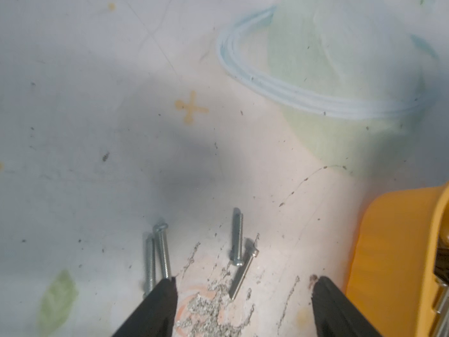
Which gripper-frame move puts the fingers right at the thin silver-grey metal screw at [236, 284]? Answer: Left 0.2 in / down 2.1 in / forward 1.4 in.
